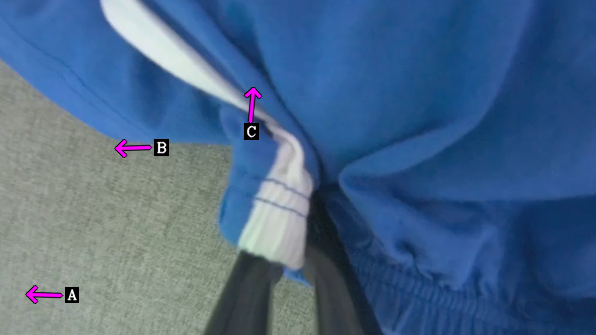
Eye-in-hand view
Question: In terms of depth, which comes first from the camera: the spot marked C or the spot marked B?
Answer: spot marked C

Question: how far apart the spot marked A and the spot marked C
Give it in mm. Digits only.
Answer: 134

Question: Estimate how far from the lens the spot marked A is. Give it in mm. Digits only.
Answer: 121

